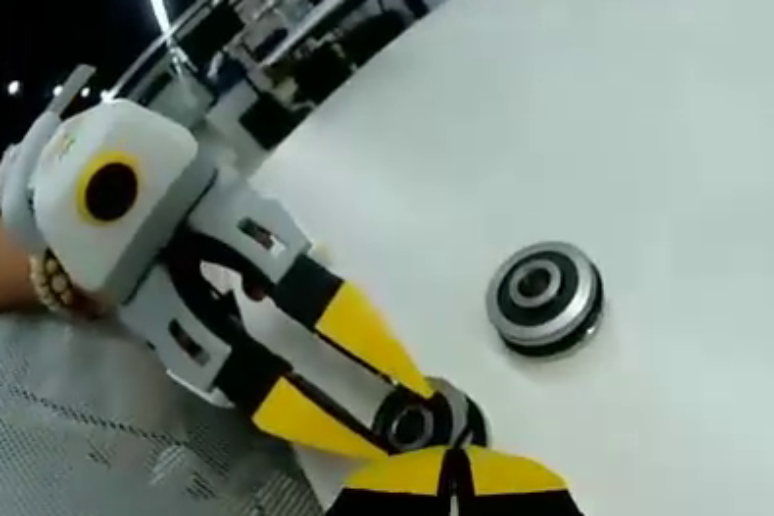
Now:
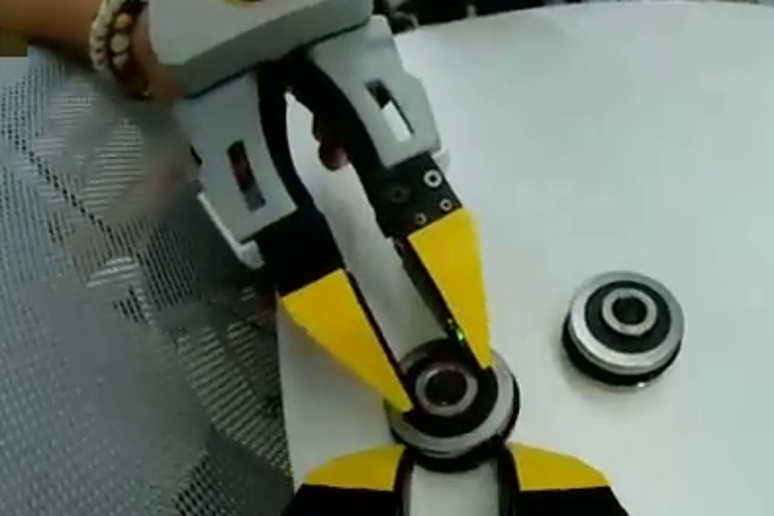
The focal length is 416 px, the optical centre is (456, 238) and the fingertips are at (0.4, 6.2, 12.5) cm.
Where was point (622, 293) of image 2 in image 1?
[523, 271]
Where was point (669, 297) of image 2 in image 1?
[569, 249]
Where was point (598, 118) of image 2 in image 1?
[462, 120]
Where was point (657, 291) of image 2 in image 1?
[556, 250]
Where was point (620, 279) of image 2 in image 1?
[519, 259]
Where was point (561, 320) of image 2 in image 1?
[486, 319]
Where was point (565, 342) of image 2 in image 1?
[498, 336]
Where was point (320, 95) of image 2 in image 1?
[216, 251]
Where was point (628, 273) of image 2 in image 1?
[520, 251]
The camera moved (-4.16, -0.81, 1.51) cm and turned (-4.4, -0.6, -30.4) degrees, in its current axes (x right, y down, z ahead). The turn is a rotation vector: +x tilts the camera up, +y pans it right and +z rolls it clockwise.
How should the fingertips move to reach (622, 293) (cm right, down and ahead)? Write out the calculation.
Same point in image 1: (523, 271)
Lens distortion: too large to triangulate
Estimated depth ≈ 13.5 cm
Right of the camera ≈ 5.7 cm
Down from the camera ≈ 1.9 cm
Offset = (right, down, depth) - fingertips = (5.7, 1.9, 13.5) - (0.4, 6.2, 12.5) = (5.3, -4.3, 1.0) cm
Between the fingers? no
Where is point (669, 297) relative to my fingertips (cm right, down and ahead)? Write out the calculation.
Same point in image 1: (569, 249)
Lens distortion: too large to triangulate
Estimated depth ≈ 13.3 cm
Right of the camera ≈ 7.6 cm
Down from the camera ≈ 2.1 cm
Offset = (right, down, depth) - fingertips = (7.6, 2.1, 13.3) - (0.4, 6.2, 12.5) = (7.2, -4.1, 0.8) cm
Between the fingers? no
